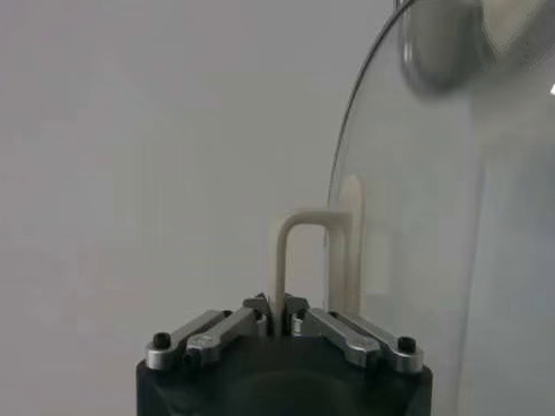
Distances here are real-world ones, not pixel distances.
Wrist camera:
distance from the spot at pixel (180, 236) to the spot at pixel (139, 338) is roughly 0.18 metres
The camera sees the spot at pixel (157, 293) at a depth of 0.59 metres.
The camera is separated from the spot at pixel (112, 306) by 0.59 metres.
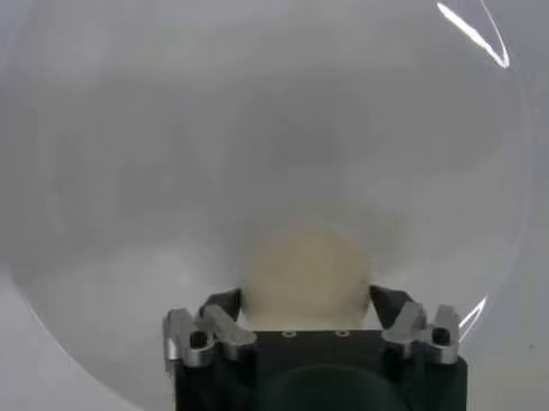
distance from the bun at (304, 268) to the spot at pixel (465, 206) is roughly 0.12 metres
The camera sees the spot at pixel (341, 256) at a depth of 0.23 metres.
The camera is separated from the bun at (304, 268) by 0.23 metres.
